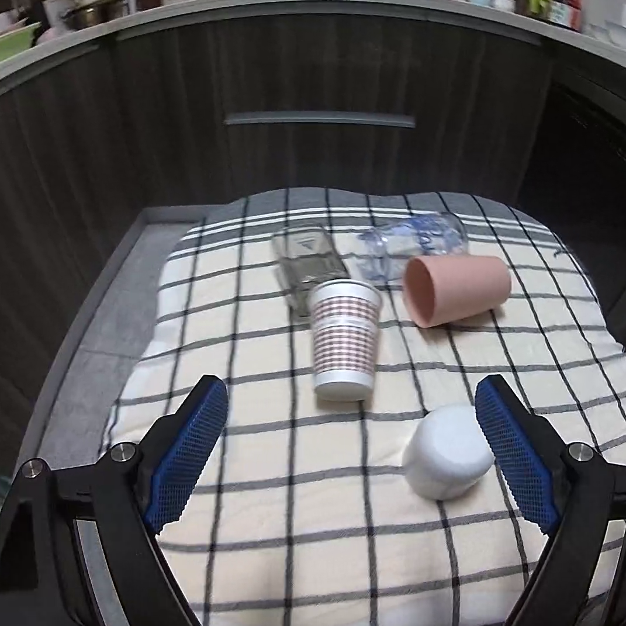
Question: Suppose the plain white cup at column 448, row 455 gets nudged to the right in the picture; would it end up more centred?
Answer: No.

Question: Sorting items by how far they are from the camera, closest first, does the pink cup at column 444, row 289 come after the plain white cup at column 448, row 455?
Answer: Yes.

Question: If the photo were flipped upside down, which of the plain white cup at column 448, row 455 or the pink cup at column 444, row 289 would end up nearer the bottom edge?
Answer: The pink cup.

